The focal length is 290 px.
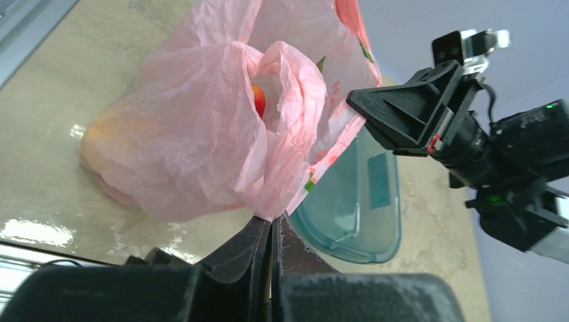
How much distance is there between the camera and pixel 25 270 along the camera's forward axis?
28.8 centimetres

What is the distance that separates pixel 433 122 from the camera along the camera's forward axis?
0.272m

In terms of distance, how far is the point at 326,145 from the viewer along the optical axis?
244 millimetres

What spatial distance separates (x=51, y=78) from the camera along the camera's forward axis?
0.363 m

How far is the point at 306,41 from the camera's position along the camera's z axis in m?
0.305

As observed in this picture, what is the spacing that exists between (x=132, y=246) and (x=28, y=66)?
25.8 centimetres

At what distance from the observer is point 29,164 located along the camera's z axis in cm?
31.9

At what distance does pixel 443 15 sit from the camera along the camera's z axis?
0.762m

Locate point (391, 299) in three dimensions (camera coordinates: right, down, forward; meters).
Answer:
(0.011, 0.015, 0.032)

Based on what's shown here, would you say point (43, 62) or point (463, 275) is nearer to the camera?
point (43, 62)

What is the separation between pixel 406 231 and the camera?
0.688m

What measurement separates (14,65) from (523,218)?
62.0cm

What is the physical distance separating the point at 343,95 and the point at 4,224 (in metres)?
0.369

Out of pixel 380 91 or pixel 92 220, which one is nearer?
pixel 380 91

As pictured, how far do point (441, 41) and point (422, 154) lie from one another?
0.134m

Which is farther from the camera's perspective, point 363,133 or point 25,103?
point 363,133

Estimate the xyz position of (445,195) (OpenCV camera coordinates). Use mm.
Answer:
(474, 97, 865)

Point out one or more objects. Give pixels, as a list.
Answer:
- bag (188, 141)
